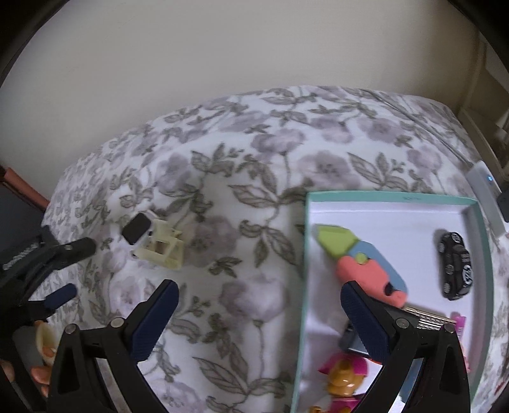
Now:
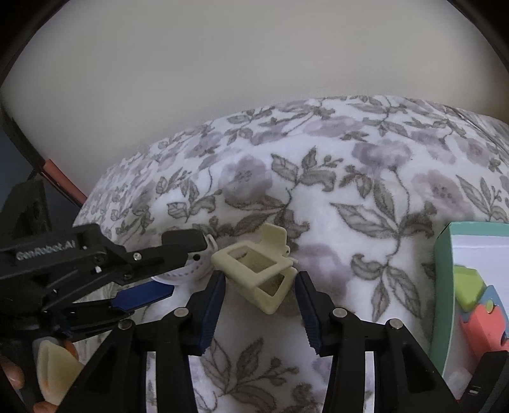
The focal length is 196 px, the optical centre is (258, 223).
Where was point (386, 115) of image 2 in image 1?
[293, 105]
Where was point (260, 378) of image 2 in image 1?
[186, 313]
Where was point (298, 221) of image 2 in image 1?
[205, 201]
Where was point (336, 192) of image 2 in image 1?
[233, 177]
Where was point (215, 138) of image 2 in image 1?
[154, 138]
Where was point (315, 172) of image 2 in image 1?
[219, 163]
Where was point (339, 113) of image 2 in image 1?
[251, 108]
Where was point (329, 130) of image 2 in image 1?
[238, 126]
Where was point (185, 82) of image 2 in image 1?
[129, 88]
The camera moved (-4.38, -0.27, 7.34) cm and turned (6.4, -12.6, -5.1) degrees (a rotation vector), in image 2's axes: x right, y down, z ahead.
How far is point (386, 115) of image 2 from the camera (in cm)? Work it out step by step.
Same point in image 1: (293, 105)
Lens distortion: too large to triangulate
Depth by eye ≈ 19.3 cm
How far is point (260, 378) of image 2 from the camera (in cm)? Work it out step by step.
Same point in image 1: (186, 313)
Lens distortion: too large to triangulate
Depth by eye ≈ 10.8 cm
